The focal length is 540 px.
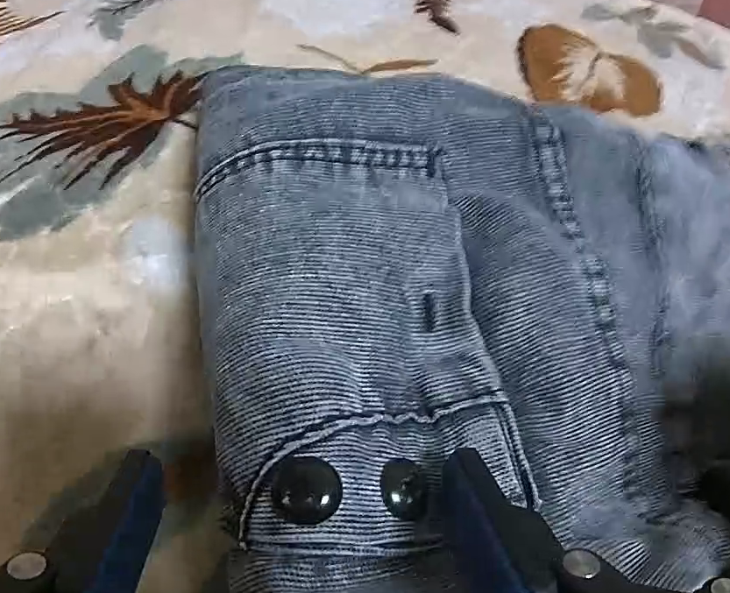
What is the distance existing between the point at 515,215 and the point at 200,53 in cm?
20.6

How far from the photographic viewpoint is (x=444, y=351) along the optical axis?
0.139 metres

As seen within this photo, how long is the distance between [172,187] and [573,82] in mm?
266

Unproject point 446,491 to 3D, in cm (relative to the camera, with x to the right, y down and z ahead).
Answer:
(1.8, 4.1, 10.8)

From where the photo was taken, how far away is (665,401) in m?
0.157

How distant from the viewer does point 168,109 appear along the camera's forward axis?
236mm

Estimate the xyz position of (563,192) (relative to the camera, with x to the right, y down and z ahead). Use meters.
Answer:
(0.070, -0.036, 0.177)

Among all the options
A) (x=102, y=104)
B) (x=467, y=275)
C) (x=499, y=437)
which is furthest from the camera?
(x=102, y=104)

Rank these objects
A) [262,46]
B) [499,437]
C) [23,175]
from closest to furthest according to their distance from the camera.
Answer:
[499,437] < [23,175] < [262,46]

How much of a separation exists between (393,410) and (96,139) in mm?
188

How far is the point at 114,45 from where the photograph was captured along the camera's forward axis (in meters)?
0.270

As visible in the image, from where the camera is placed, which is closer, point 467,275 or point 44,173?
point 467,275

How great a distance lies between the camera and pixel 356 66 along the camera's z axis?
285 mm

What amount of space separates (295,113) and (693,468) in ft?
0.589

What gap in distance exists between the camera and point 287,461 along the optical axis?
11.4 cm

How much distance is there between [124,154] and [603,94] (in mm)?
298

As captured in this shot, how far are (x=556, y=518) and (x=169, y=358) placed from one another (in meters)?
0.127

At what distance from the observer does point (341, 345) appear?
0.433ft

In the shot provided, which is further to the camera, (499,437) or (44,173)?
(44,173)

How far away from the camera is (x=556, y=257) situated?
0.161 m

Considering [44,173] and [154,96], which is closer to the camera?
[44,173]

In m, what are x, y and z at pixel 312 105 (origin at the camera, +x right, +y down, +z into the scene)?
(-0.017, -0.065, 0.174)

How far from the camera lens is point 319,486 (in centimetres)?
11.0
